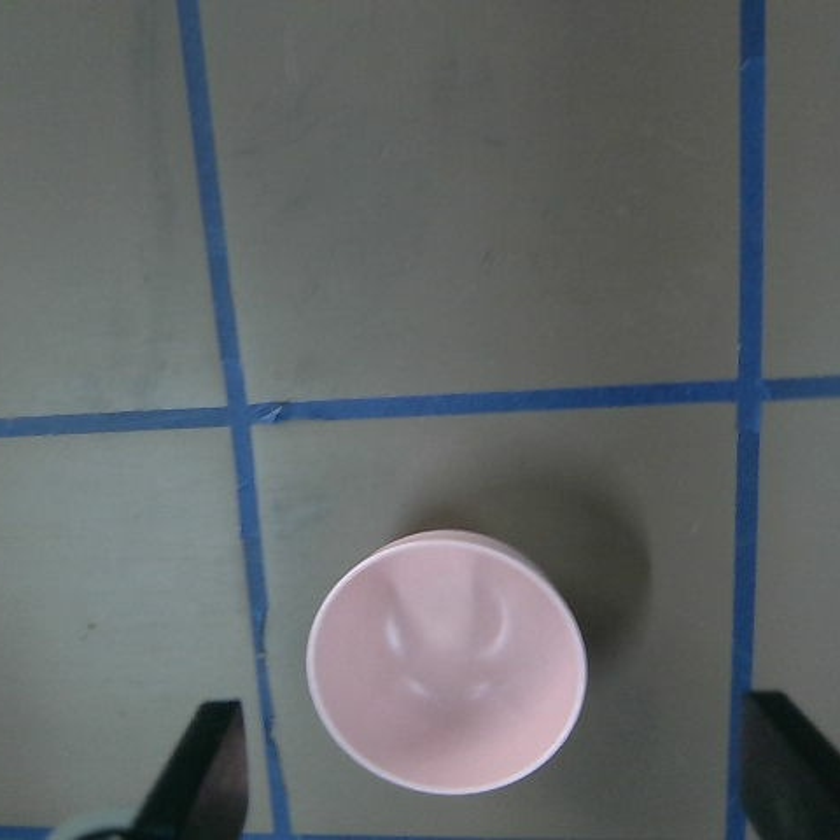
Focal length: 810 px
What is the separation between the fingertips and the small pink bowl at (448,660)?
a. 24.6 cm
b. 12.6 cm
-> a
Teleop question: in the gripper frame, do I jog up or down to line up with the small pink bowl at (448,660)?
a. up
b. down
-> b
